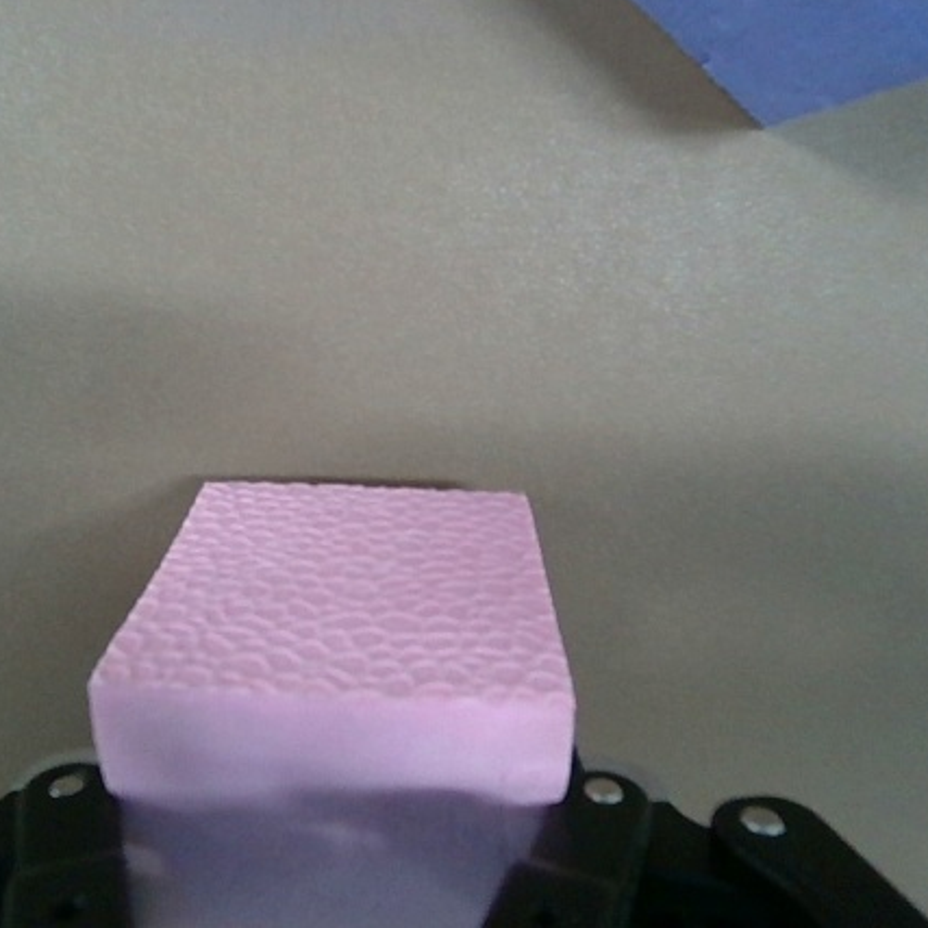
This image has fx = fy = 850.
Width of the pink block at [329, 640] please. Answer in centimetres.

6.0 cm

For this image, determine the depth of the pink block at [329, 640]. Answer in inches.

4.5 in

